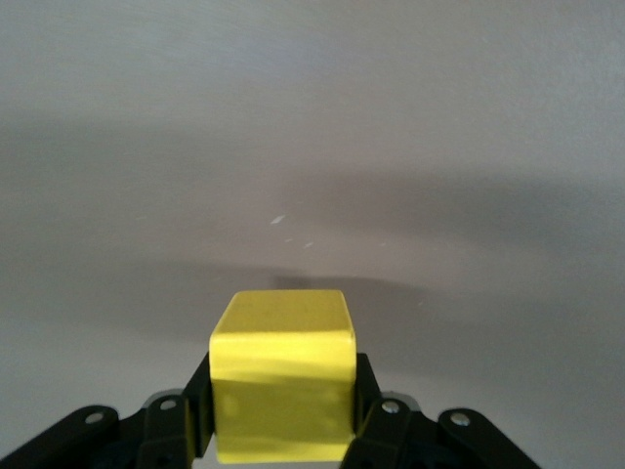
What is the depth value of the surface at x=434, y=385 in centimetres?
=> About 22 cm from the camera.
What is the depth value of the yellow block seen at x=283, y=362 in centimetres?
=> About 13 cm from the camera.
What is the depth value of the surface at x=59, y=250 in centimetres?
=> About 21 cm from the camera.
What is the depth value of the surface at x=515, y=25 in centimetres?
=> About 16 cm from the camera.
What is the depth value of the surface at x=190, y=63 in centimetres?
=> About 18 cm from the camera.
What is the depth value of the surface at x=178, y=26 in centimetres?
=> About 17 cm from the camera.
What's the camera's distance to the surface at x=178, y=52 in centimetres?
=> Somewhere near 18 cm.
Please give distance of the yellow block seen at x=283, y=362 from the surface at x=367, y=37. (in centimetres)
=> I get 14 cm.
